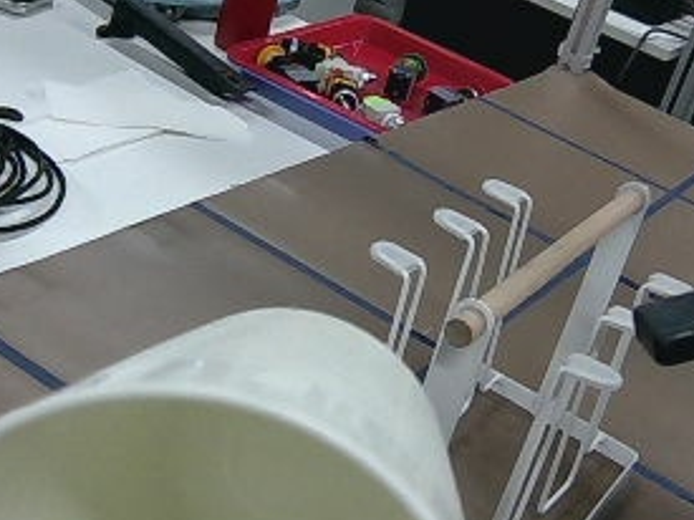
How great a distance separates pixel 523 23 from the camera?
2.12 m

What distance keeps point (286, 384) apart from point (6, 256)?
78.7cm

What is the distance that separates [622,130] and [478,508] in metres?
0.72

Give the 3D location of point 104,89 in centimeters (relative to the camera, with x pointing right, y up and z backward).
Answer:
(-24.8, 17.5, -120.6)

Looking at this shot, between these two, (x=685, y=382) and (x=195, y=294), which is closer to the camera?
(x=195, y=294)

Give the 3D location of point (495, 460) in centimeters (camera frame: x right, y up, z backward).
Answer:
(9.1, -12.2, -71.8)

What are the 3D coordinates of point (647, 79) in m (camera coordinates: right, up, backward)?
(0.514, 0.309, -1.972)

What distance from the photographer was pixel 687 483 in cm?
75.2

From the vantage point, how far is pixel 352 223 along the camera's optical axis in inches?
36.95

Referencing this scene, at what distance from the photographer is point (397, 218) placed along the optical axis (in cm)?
96.8

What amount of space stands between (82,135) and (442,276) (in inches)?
16.01

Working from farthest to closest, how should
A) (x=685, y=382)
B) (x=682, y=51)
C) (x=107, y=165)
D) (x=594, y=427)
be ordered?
(x=682, y=51) > (x=107, y=165) > (x=685, y=382) > (x=594, y=427)

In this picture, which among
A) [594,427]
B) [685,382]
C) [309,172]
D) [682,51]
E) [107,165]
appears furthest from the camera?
[682,51]

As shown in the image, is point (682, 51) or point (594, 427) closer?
point (594, 427)

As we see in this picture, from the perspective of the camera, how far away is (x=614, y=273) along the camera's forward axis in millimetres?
697

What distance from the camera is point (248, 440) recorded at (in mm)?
216

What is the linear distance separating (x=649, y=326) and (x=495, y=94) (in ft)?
3.47

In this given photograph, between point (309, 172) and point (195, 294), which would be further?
point (309, 172)

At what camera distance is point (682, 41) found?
197.4cm

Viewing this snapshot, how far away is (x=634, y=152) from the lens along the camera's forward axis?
1.26 m

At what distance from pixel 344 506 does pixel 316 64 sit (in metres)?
1.16

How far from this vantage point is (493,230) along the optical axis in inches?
39.25

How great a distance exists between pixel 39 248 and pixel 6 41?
0.41 m
